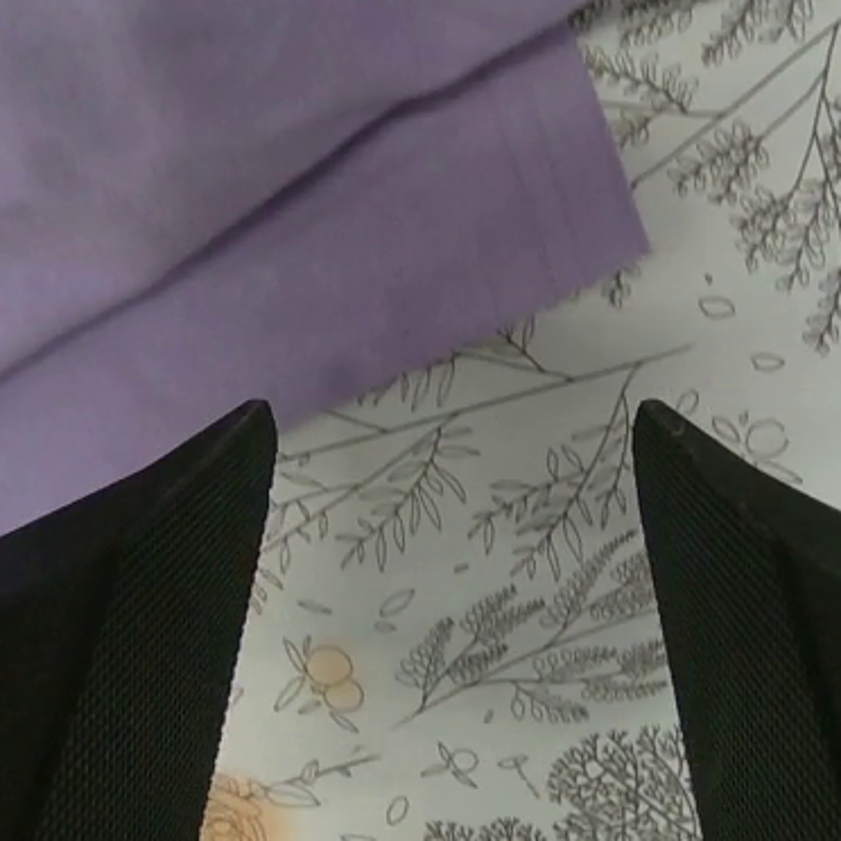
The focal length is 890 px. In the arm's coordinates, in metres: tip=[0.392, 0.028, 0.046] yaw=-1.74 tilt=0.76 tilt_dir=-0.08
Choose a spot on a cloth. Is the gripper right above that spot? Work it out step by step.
Cloth: at (68, 5)
Going straight down, the gripper lands at: (467, 383)
Offset right in the picture ≈ -0.048 m
Offset up in the picture ≈ 0.063 m
Picture right, in the arm's axes = (cos(yaw), sin(yaw)) = (cos(-1.74), sin(-1.74)) = (-0.168, -0.986)
Picture up, in the arm's axes = (-sin(yaw), cos(yaw)) = (0.986, -0.168)
Move = offset right * picture right + offset up * picture up = -0.048 * (-0.168, -0.986) + 0.063 * (0.986, -0.168) = (0.070, 0.037) m
Target = tip + move = (0.392, 0.028) + (0.070, 0.037) = (0.462, 0.065) m
Length of the move = sqrt(0.070^2 + 0.037^2) = 0.079 m
Lined up (within 0.02 m)? 0.079 >= 0.02, so no
